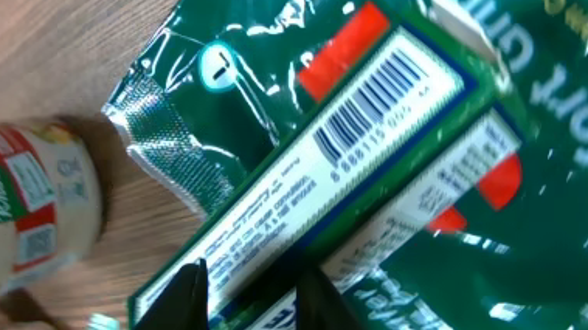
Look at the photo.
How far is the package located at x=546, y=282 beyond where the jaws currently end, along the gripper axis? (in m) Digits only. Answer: 0.012
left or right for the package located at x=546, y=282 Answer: right
